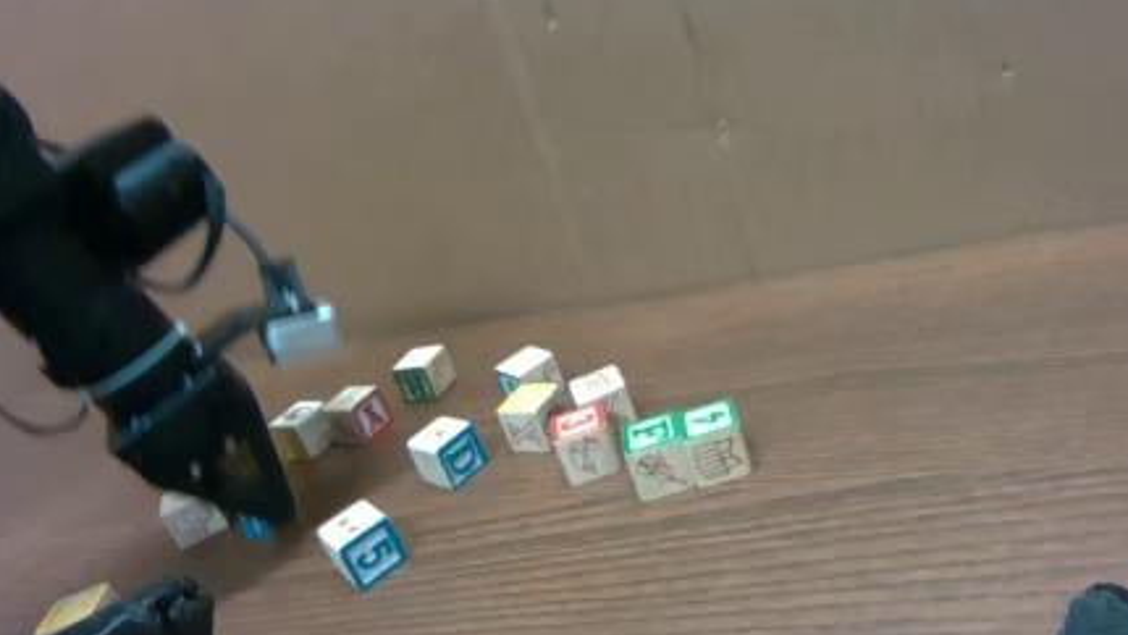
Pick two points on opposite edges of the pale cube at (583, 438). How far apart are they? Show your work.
Physical span ≈ 3.9 cm
Opposite edges: (572, 409), (598, 475)
Span in pixels = √((598 − 572)² + (475 − 409)²) = 71 px
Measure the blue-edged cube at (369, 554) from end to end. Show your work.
Physical span ≈ 4.2 cm
Opposite edges: (341, 512), (385, 578)
Span in pixels = √((385 − 341)² + (578 − 512)²) = 79 px
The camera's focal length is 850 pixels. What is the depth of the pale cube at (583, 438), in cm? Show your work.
Distance = focal length × physical span ÷ span in pixels = 850 × 3.9 ÷ 71 = 46.7 cm
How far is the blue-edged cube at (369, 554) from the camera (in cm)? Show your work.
Distance = focal length × physical span ÷ span in pixels = 850 × 4.2 ÷ 79 = 45.2 cm
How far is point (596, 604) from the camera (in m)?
0.383
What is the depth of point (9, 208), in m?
0.396
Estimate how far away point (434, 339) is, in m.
0.747
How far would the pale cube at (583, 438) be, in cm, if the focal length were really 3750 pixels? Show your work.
Distance = focal length × physical span ÷ span in pixels = 3750 × 3.9 ÷ 71 = 206.0 cm
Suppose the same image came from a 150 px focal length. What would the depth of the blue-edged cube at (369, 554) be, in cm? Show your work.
Distance = focal length × physical span ÷ span in pixels = 150 × 4.2 ÷ 79 = 8.0 cm
